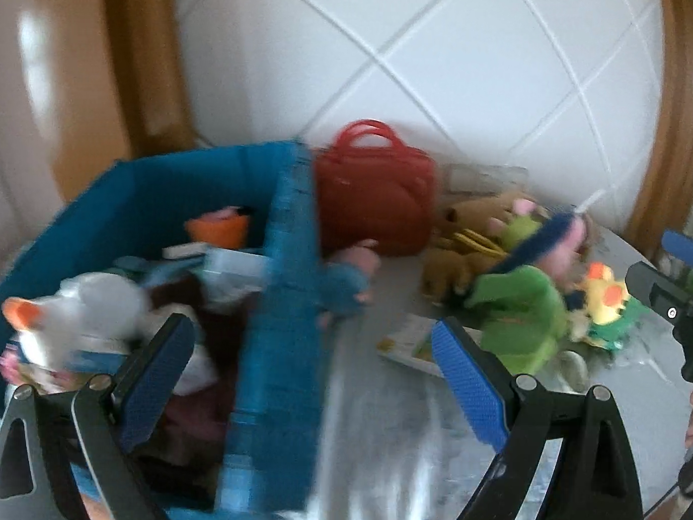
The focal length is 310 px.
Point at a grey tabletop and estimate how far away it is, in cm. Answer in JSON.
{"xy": [387, 454], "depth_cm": 34.1}
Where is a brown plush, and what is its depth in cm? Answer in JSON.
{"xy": [457, 258], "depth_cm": 52.8}
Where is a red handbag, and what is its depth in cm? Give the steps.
Position in the image: (374, 198)
Opposite edges: (375, 120), (375, 240)
Span in the image = 240 − 120 = 120 px
Physical span ≈ 25.8 cm
Distance = focal length × physical span ÷ span in the image = 310 × 25.8 ÷ 120 = 66.7 cm
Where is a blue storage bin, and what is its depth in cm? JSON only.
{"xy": [281, 293], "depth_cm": 24.0}
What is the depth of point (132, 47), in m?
0.482
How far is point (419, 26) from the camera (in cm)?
53.7
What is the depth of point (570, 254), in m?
0.445
